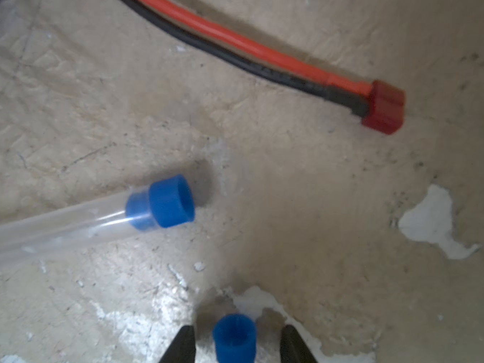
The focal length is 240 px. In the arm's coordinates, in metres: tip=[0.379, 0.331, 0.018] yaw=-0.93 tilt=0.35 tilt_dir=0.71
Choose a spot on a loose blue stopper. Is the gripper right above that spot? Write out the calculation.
Loose blue stopper: at (234, 348)
Where the gripper would land: (237, 341)
Gap right in the picture ≈ -0.001 m
Gap up in the picture ≈ 0.004 m
Picture right, in the arm's axes = (cos(yaw), sin(yaw)) = (cos(-0.93), sin(-0.93)) = (0.598, -0.802)
Picture up, in the arm's axes = (-sin(yaw), cos(yaw)) = (0.802, 0.598)
Move = gap right × picture right + gap up × picture up = -0.001 × (0.598, -0.802) + 0.004 × (0.802, 0.598) = (0.003, 0.003) m
Target = tip + move = (0.379, 0.331) + (0.003, 0.003) = (0.382, 0.334) m
Distance to move = √(0.003² + 0.003²) = 0.004 m
Lined up (within 0.02 m)? 0.004 < 0.02, so yes
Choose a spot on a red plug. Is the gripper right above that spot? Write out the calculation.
Red plug: at (383, 107)
Where the gripper would land: (237, 341)
Gap right in the picture ≈ 0.045 m
Gap up in the picture ≈ 0.080 m
Picture right, in the arm's axes = (cos(yaw), sin(yaw)) = (cos(-0.93), sin(-0.93)) = (0.598, -0.802)
Picture up, in the arm's axes = (-sin(yaw), cos(yaw)) = (0.802, 0.598)
Move = gap right × picture right + gap up × picture up = 0.045 × (0.598, -0.802) + 0.080 × (0.802, 0.598) = (0.091, 0.012) m
Target = tip + move = (0.379, 0.331) + (0.091, 0.012) = (0.470, 0.343) m
Distance to move = √(0.091² + 0.012²) = 0.092 m
Lined up (within 0.02 m)? 0.092 ≥ 0.02, so no
